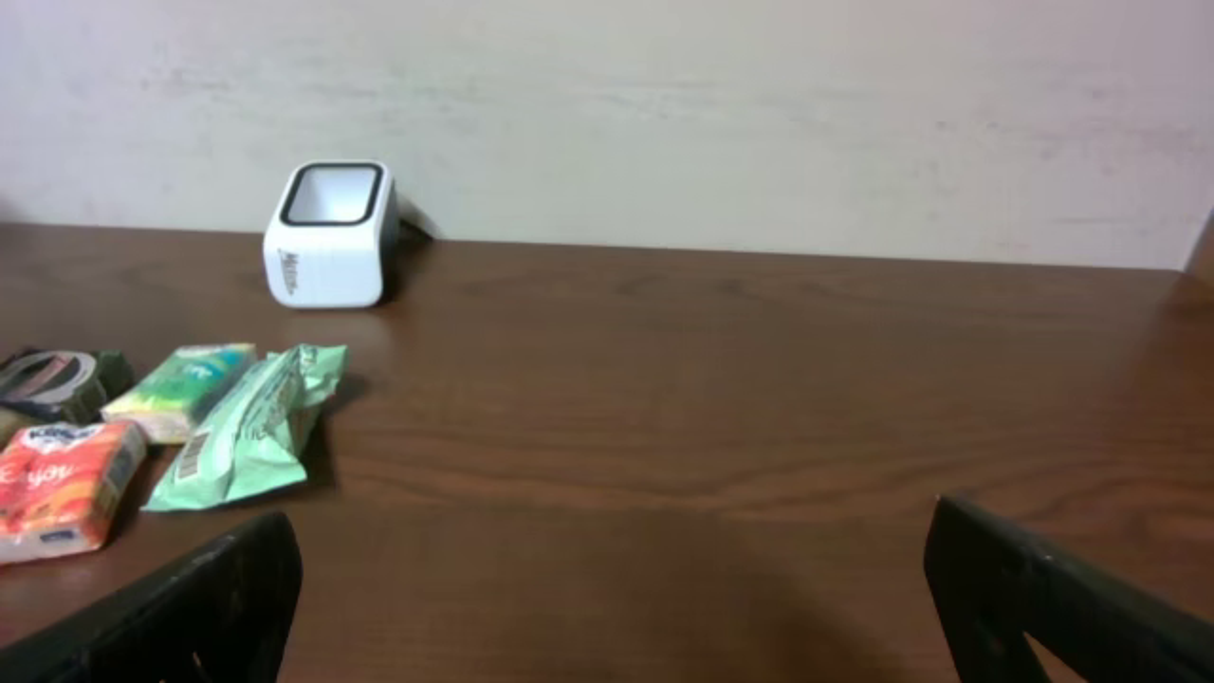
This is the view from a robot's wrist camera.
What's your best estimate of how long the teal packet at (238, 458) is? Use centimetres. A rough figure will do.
11 centimeters.
